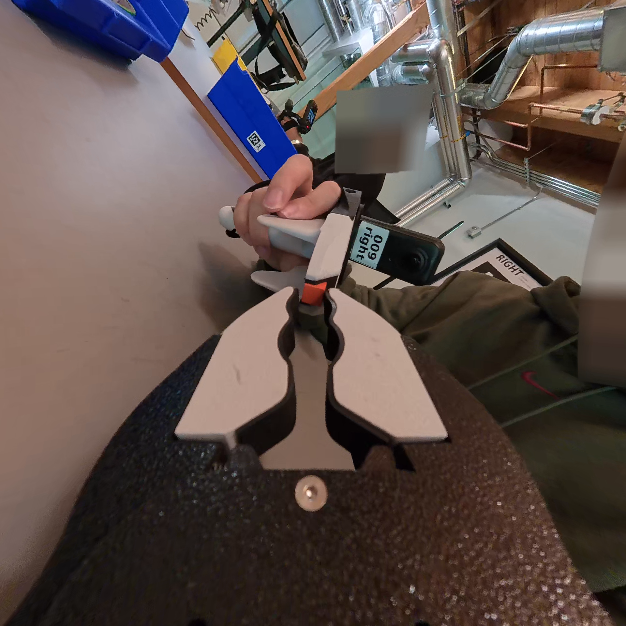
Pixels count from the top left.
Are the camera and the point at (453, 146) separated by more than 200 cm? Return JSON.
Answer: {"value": true}
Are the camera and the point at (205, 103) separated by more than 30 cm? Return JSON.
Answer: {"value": true}
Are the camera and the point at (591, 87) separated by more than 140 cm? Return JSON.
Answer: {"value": true}
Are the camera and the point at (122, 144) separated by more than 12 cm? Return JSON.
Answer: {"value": true}
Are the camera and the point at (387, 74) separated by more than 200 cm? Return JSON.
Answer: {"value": true}
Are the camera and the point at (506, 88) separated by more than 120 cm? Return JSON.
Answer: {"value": true}
